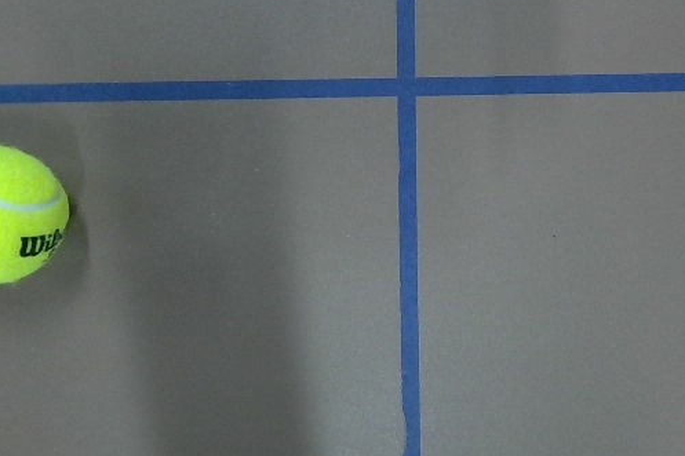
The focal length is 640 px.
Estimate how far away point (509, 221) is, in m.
0.353
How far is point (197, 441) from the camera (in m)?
0.357
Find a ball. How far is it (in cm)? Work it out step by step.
Location: (11, 203)
Opposite edges: (11, 148), (11, 281)
Apparent span = 281 - 148 = 133 px
True span ≈ 6.4 cm
Distance from the camera = focal length · true span / apparent span = 640 · 6.4 / 133 = 30.8 cm
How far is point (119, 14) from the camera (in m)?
0.341
